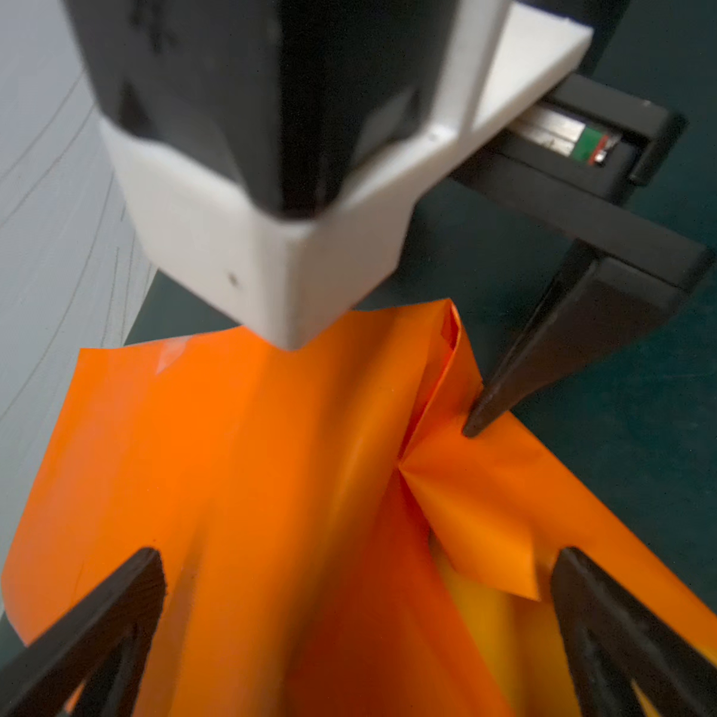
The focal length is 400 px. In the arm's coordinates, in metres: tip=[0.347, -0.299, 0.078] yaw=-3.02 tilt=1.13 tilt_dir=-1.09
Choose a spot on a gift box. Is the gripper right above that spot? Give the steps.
Gift box: pixel (491, 621)
Spot straight below the gripper: (450, 583)
Error right in the picture: about 0.010 m
Error up in the picture: about -0.010 m
Picture right, in the arm's axes = (cos(yaw), sin(yaw)) = (cos(-3.02), sin(-3.02)) = (-0.993, -0.121)
Picture up, in the arm's axes = (-sin(yaw), cos(yaw)) = (0.121, -0.993)
Move = error right * picture right + error up * picture up = 0.010 * (-0.993, -0.121) + (-0.010) * (0.121, -0.993) = (-0.011, 0.009) m
New position = tip + move = (0.347, -0.299) + (-0.011, 0.009) = (0.336, -0.290) m
Distance to move = sqrt((-0.011)^2 + 0.009^2) = 0.014 m
Lined up (within 0.02 m)? 0.014 < 0.02, so yes
